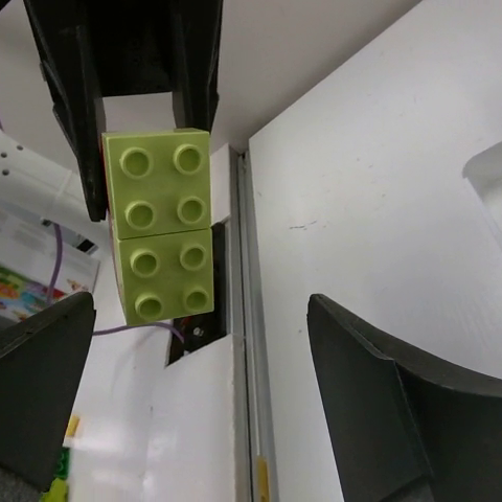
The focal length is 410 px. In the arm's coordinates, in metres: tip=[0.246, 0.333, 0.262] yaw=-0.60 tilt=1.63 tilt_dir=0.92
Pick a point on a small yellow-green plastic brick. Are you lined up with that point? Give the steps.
Small yellow-green plastic brick: pixel (158, 172)
Going straight down, the gripper lands at: (199, 300)
Gap right in the picture ≈ 0.023 m, ignoring height (the point only appears left of the landing spot because of the viewpoint)
Gap up in the picture ≈ 0.014 m
Picture right, in the arm's axes = (cos(yaw), sin(yaw)) = (cos(-0.60), sin(-0.60)) = (0.825, -0.565)
Picture up, in the arm's axes = (-sin(yaw), cos(yaw)) = (0.565, 0.825)
Move = gap right × picture right + gap up × picture up = 0.023 × (0.825, -0.565) + 0.014 × (0.565, 0.825) = (0.027, -0.001) m
New position = tip + move = (0.246, 0.333) + (0.027, -0.001) = (0.273, 0.332) m
Length of the move = √(0.027² + (-0.001)²) = 0.027 m
Lined up (within 0.02 m)? 0.027 ≥ 0.02, so no
